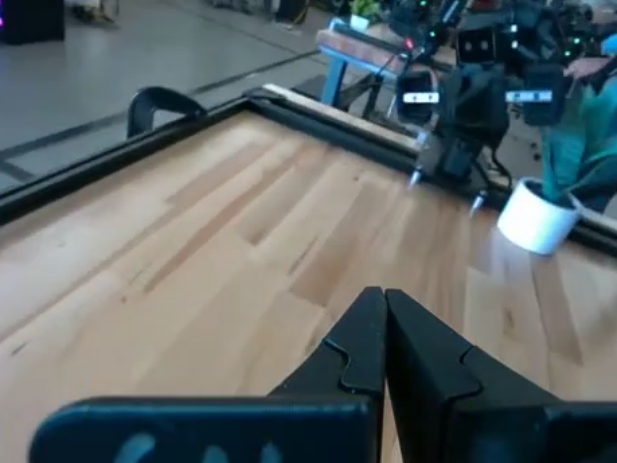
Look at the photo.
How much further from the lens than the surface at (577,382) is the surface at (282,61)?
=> 343.1 cm.
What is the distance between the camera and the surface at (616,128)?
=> 52.5 cm.
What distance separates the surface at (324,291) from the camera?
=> 42.0 cm.
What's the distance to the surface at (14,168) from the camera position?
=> 179.8 cm.
